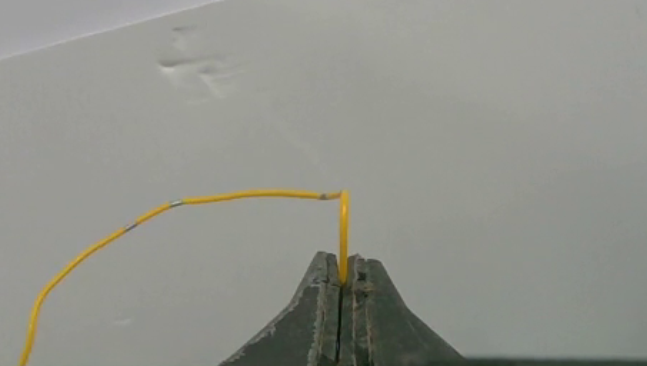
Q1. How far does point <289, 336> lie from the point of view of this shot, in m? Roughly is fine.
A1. Somewhere near 0.09m.

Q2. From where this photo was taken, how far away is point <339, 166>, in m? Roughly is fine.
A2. 0.31m, roughly.

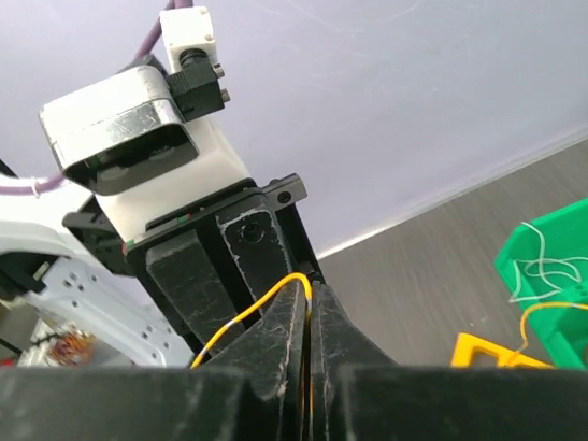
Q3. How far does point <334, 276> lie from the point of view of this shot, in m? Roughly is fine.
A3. Somewhere near 0.78m.

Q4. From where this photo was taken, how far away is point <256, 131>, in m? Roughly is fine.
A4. 0.76m, roughly.

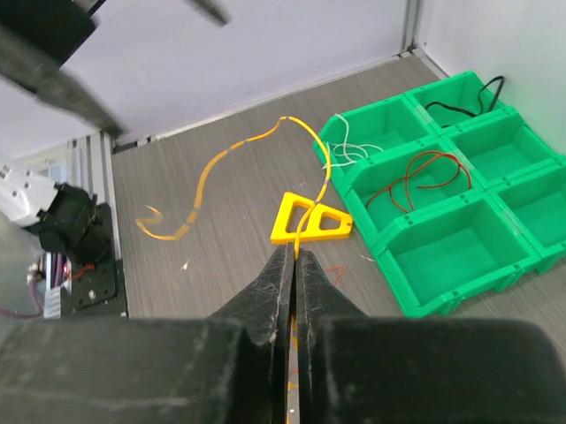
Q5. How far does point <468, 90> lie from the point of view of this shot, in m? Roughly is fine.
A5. Somewhere near 0.70m.

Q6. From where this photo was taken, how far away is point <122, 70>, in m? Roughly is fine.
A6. 0.76m, roughly.

